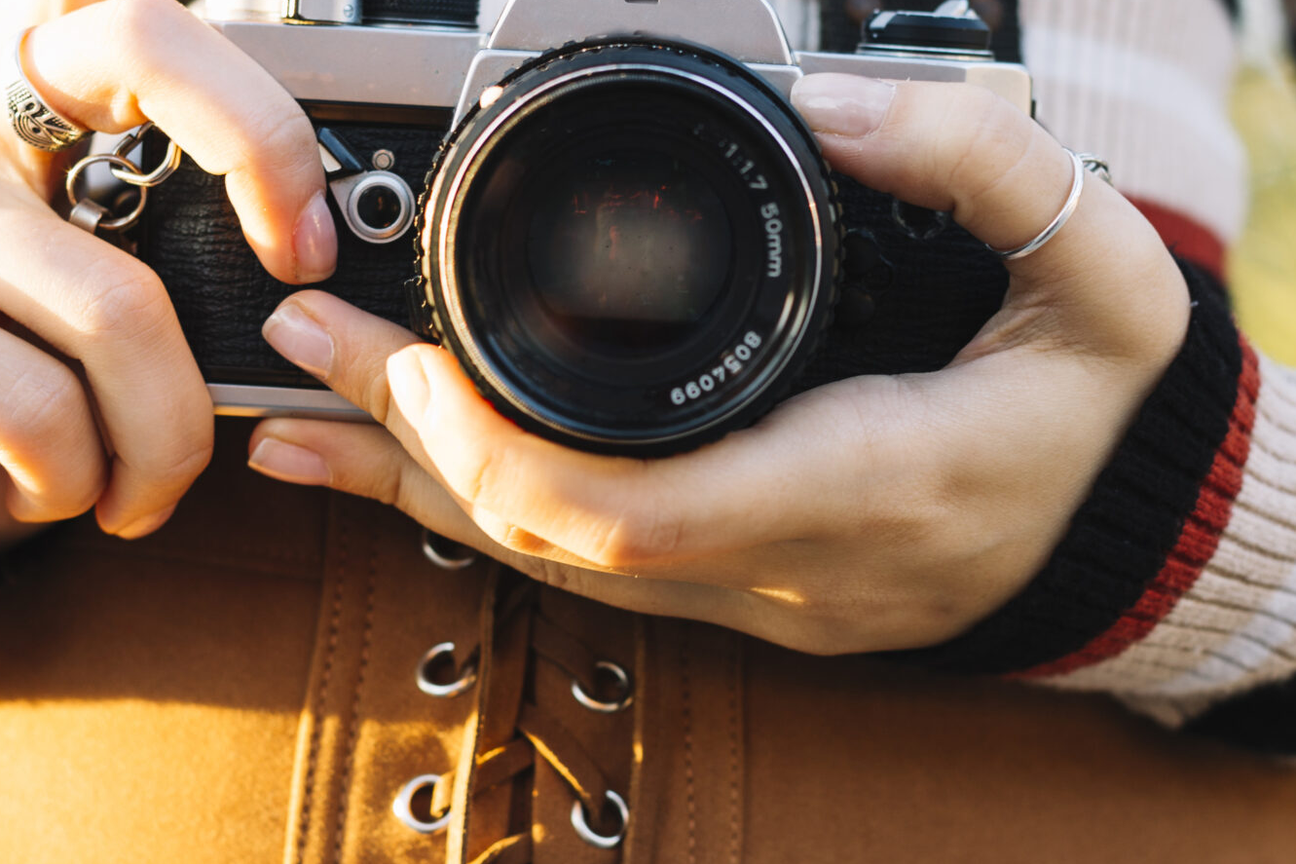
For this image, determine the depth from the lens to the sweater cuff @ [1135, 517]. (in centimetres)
32.8 centimetres

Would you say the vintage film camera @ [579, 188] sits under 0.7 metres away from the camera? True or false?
True

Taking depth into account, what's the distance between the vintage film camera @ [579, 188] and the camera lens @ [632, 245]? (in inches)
0.5 inches

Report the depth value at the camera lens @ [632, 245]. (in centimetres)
32.7 centimetres

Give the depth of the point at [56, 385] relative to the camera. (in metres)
0.316 metres

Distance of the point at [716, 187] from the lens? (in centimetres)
32.2 centimetres

